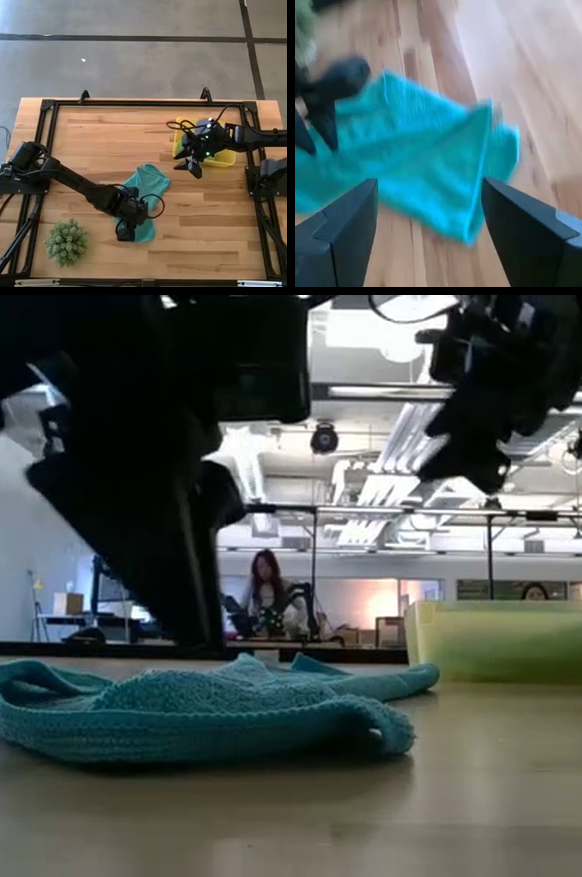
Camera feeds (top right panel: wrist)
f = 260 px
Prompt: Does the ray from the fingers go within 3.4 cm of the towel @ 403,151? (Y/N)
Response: N

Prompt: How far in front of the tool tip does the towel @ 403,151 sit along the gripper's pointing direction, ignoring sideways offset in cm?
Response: 19.8 cm

